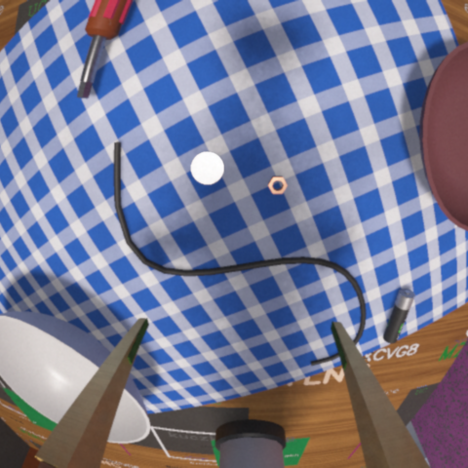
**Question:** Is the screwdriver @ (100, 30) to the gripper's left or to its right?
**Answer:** left

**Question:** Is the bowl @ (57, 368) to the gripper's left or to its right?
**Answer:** left

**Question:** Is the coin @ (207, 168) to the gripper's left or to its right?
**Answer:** left

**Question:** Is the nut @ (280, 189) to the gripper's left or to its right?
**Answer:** right

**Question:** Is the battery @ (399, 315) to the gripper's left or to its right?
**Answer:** right

